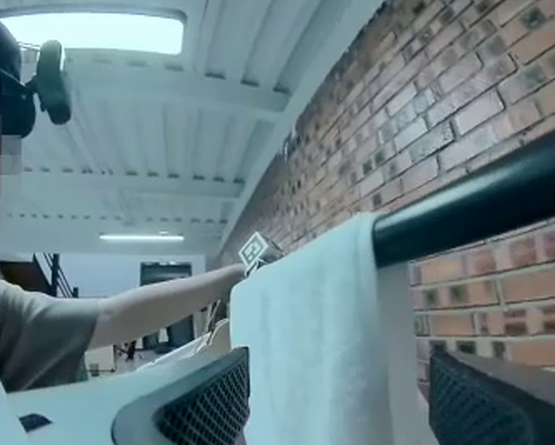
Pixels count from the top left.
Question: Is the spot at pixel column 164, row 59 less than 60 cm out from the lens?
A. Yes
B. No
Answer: B

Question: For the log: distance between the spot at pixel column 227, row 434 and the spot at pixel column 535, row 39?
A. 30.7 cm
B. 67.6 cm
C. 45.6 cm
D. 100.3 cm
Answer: B

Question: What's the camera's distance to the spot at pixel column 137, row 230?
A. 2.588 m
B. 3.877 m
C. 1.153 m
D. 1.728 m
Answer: B

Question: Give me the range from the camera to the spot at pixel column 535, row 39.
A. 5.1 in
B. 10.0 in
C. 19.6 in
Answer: B

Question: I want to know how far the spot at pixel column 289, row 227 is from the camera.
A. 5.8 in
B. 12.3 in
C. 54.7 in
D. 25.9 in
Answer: C

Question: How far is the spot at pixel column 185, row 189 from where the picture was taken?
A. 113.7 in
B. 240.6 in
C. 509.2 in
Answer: A

